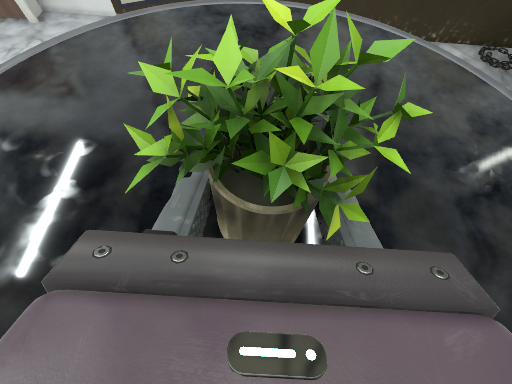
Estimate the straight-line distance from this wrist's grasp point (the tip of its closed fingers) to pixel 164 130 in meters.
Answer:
0.107

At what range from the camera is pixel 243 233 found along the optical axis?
5.34 inches

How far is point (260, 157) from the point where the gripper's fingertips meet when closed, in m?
0.074

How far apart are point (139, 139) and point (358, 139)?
0.281 ft

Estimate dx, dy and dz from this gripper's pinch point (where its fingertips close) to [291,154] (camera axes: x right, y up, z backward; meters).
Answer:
(0.007, 0.001, 0.073)

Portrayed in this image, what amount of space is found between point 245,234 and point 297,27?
9.5cm

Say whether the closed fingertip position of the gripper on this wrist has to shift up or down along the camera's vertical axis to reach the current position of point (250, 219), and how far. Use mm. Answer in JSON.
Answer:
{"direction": "down", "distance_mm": 24}

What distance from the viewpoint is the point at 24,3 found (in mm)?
1370

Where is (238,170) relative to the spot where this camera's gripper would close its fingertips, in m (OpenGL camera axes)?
(-0.013, -0.002, 0.047)

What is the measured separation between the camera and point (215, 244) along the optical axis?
0.248 ft

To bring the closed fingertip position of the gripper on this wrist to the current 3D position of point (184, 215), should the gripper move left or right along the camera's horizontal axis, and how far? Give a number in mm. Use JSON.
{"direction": "left", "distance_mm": 34}

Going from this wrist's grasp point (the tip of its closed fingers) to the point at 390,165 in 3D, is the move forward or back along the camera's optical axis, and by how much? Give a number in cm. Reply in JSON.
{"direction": "forward", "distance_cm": 5.0}

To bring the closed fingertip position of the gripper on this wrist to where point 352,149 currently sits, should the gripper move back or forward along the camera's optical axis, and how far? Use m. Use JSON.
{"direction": "back", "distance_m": 0.067}

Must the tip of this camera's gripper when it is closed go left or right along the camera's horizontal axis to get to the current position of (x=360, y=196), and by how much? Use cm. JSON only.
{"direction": "right", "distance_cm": 7.4}

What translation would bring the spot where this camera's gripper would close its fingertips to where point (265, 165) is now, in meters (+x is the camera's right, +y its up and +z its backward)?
(-0.002, -0.002, 0.073)

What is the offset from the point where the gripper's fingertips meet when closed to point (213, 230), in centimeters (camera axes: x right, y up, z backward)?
(-3.5, -3.8, -1.7)

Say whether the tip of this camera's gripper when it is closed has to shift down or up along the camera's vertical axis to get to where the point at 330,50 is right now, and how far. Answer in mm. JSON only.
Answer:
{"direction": "up", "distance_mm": 27}

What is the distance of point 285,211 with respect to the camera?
0.107 meters

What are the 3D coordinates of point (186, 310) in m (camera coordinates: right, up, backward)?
(-0.015, -0.026, -0.057)
